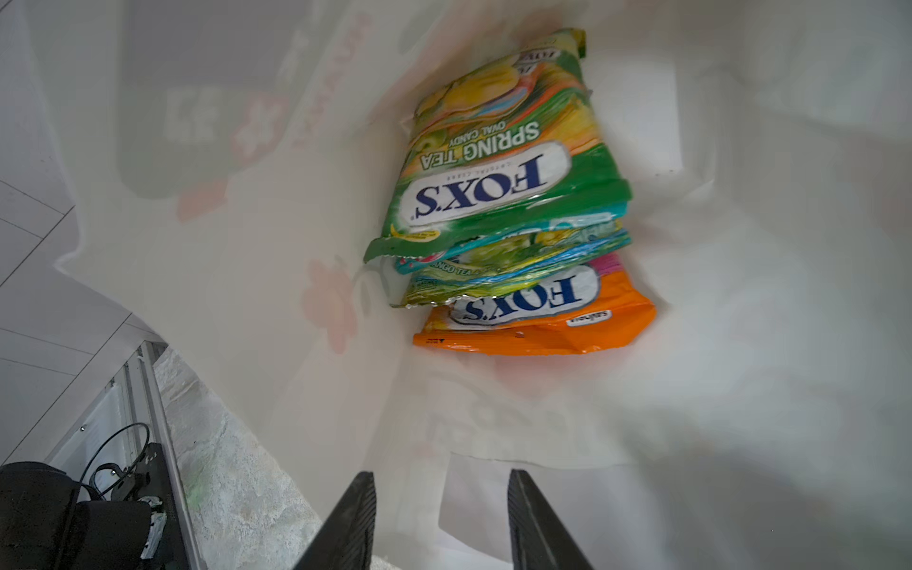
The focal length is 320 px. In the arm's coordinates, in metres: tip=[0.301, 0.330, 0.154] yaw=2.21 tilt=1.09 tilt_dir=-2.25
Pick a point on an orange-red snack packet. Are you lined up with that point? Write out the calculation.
Orange-red snack packet: at (584, 311)
Where the gripper would land if lowered straight down: (534, 507)
Offset right in the picture ≈ 0.055 m
Offset up in the picture ≈ 0.082 m
Picture right, in the arm's axes = (cos(yaw), sin(yaw)) = (cos(2.21), sin(2.21)) = (-0.597, 0.803)
Picture up, in the arm's axes = (-sin(yaw), cos(yaw)) = (-0.803, -0.597)
Move = offset right × picture right + offset up × picture up = 0.055 × (-0.597, 0.803) + 0.082 × (-0.803, -0.597) = (-0.099, -0.005) m
New position = tip + move = (0.301, 0.330) + (-0.099, -0.005) = (0.202, 0.325) m
Distance to move = √((-0.099)² + (-0.005)²) = 0.099 m
Lined up (within 0.02 m)? 0.099 ≥ 0.02, so no
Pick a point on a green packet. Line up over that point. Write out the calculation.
Green packet: at (451, 280)
Where the gripper would land if lowered straight down: (534, 507)
Offset right in the picture ≈ -0.014 m
Offset up in the picture ≈ 0.109 m
Picture right, in the arm's axes = (cos(yaw), sin(yaw)) = (cos(2.21), sin(2.21)) = (-0.597, 0.803)
Picture up, in the arm's axes = (-sin(yaw), cos(yaw)) = (-0.803, -0.597)
Move = offset right × picture right + offset up × picture up = -0.014 × (-0.597, 0.803) + 0.109 × (-0.803, -0.597) = (-0.079, -0.076) m
New position = tip + move = (0.301, 0.330) + (-0.079, -0.076) = (0.222, 0.254) m
Distance to move = √((-0.079)² + (-0.076)²) = 0.110 m
Lined up before the move (within 0.02 m)? 0.110 ≥ 0.02, so no
